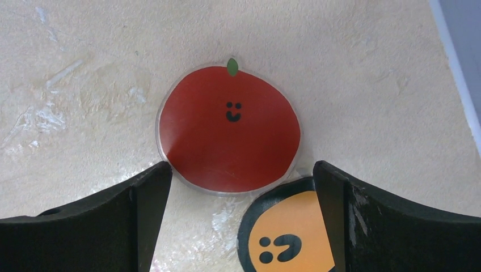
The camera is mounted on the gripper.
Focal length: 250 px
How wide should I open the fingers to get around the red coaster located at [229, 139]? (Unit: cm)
roughly 8.6 centimetres
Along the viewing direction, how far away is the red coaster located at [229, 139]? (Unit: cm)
roughly 14.6 centimetres
